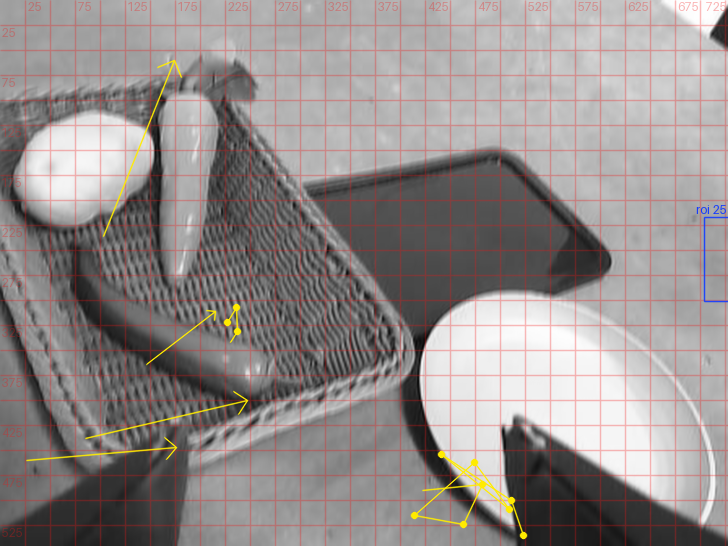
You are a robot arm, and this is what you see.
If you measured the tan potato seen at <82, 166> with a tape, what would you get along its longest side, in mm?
90 millimetres

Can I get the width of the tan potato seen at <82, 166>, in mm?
63 millimetres

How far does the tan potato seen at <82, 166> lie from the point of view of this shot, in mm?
447 millimetres

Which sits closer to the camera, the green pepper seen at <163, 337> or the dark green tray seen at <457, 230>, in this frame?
The green pepper

